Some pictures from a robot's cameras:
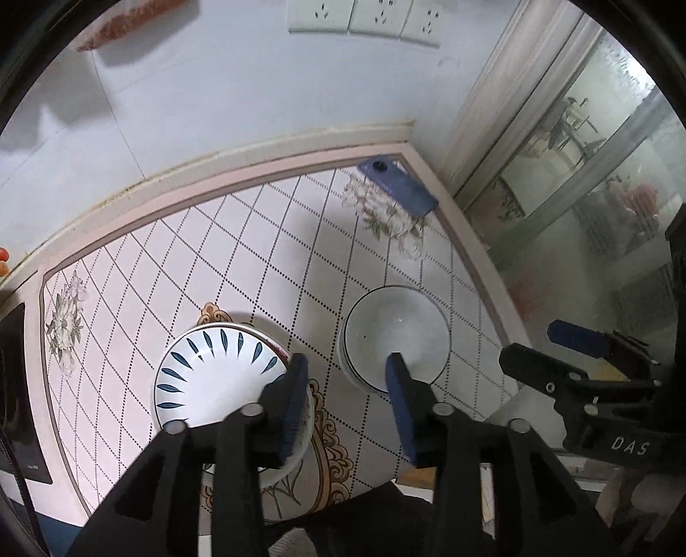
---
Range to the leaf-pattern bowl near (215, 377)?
It's roughly 27.6 cm from the lens.
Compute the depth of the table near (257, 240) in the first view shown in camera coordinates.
36.8 cm or so.
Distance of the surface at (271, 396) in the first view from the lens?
I'd estimate 8.6 cm.
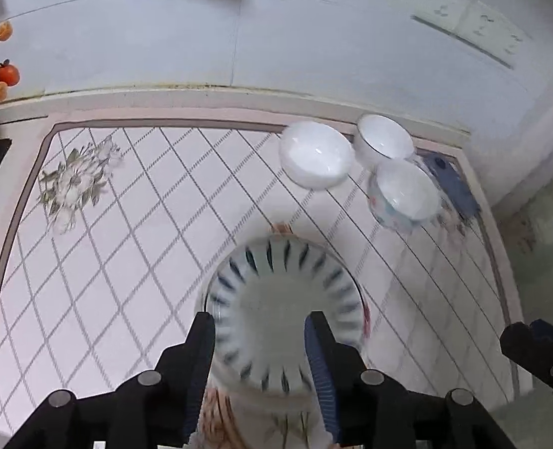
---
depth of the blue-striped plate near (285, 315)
It's 34.0 cm away.
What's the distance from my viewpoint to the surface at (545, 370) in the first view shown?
It's roughly 9.9 cm from the lens.
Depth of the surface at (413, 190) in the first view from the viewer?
About 44.5 cm from the camera.
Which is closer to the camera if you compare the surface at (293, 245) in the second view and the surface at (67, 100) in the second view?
The surface at (293, 245) in the second view sits closer.
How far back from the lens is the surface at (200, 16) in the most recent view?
36.7 cm from the camera.
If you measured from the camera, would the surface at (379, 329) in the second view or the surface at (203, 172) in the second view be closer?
the surface at (379, 329) in the second view
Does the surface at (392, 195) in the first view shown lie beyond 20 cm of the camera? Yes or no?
yes
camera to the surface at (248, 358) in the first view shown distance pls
Around 28.6 cm.
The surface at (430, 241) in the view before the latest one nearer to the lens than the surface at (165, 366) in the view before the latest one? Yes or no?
no
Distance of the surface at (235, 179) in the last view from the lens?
Somewhere near 44.5 cm.
